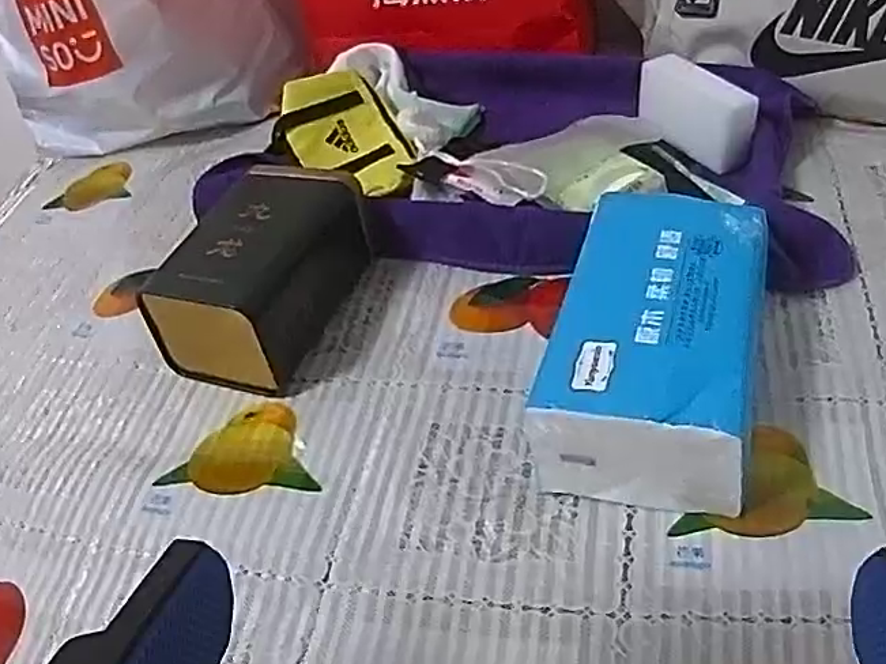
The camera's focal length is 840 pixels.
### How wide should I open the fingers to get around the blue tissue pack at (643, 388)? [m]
approx. 0.085 meters

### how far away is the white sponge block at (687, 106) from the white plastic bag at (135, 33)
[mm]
approx. 405 millimeters

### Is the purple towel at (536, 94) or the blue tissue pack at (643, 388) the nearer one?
the blue tissue pack

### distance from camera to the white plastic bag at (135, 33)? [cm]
approx. 54.6 centimeters

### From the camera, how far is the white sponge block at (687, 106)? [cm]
approx. 52.2 centimeters

